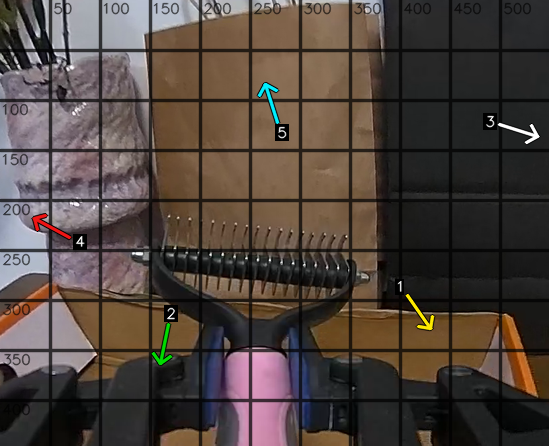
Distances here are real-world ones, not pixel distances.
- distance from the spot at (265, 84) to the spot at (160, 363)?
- 330 mm
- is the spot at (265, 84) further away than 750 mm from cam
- no
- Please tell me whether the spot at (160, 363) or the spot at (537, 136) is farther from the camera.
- the spot at (537, 136)
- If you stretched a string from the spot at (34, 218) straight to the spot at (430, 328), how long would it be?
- 340 mm
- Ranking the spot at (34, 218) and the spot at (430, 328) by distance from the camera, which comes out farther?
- the spot at (34, 218)
